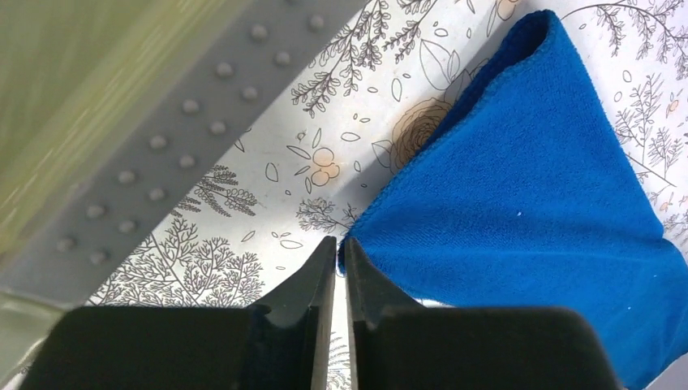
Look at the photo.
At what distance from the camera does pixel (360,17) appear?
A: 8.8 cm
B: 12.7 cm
B
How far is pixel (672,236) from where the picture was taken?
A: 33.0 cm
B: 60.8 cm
A
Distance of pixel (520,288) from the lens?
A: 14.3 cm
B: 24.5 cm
B
